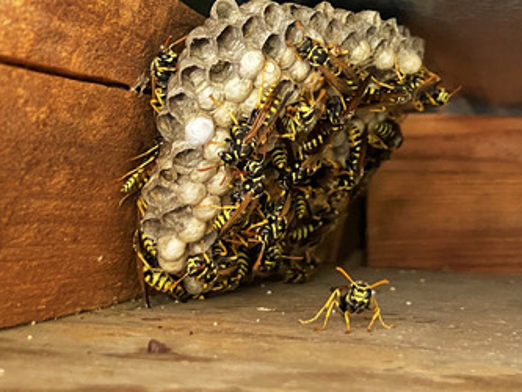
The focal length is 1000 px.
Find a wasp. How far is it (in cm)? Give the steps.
Location: (351, 303)
Endpoints: (301, 320), (387, 283)
Span in the image = sqrt((387 - 301)**2 + (320 - 283)**2) = 94 px
Physical span ~ 2.4 cm
Depth = focal length * physical span / span in the image = 1000 * 2.4 / 94 = 25.5 cm
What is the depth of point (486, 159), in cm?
42.4
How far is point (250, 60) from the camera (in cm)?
28.0
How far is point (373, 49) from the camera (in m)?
0.31
